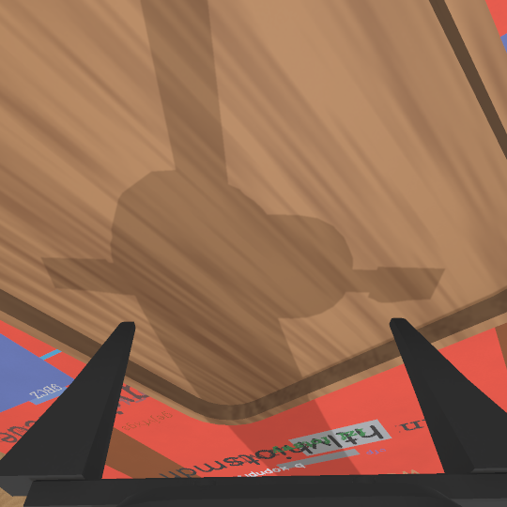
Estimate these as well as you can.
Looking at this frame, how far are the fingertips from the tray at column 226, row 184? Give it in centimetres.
It measures 5.3 centimetres.
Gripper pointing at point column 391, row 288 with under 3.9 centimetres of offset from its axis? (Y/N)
N
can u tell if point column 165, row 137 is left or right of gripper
Left for point column 165, row 137.
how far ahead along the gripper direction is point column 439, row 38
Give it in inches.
0.5 inches ahead.
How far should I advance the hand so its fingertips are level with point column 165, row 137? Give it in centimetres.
Estimated 1.5 centimetres.
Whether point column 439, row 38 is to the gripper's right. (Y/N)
Y
